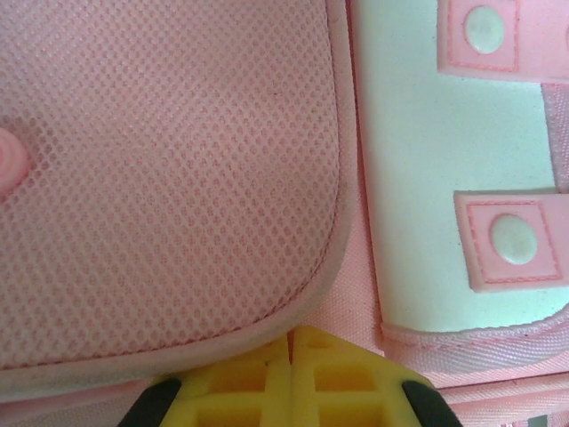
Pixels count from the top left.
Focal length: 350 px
pixel (112,261) distance from lens	7 centimetres.
true distance pixel (112,261) to pixel (207,280)	2 centimetres.
sensor-to-pixel (198,330) distance	7 centimetres.
real distance pixel (13,167) to pixel (420,136)	9 centimetres.
measured depth of pixel (13,167)	7 centimetres.
sensor-to-pixel (137,42) distance	8 centimetres.
